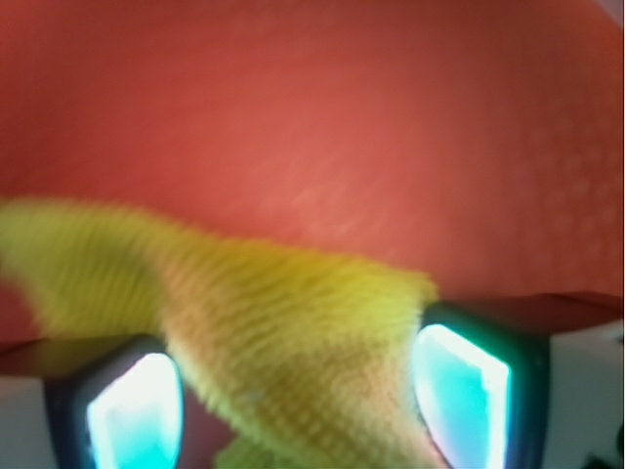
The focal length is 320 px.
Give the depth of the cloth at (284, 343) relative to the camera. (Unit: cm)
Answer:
8.0 centimetres
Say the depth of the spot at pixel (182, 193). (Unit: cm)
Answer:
8.7 centimetres
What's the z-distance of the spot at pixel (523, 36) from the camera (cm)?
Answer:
9.4 centimetres
